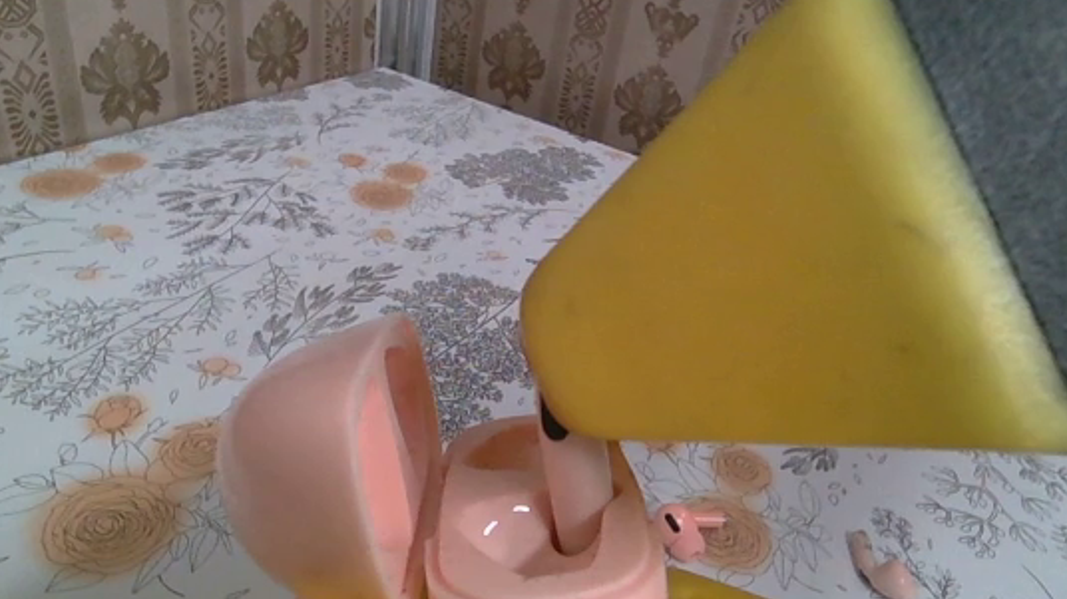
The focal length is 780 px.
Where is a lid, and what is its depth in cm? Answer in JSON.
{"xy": [331, 434], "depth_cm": 5.7}
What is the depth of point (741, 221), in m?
0.05
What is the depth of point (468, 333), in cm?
38.5
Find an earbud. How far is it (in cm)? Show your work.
Location: (681, 524)
Edge pixels: (660, 508), (703, 540)
Apparent span = sqrt((703 - 660)**2 + (540 - 508)**2) = 54 px
Actual span ~ 2.0 cm
Depth = focal length * actual span / apparent span = 780 * 2.0 / 54 = 28.9 cm
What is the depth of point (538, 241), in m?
0.48
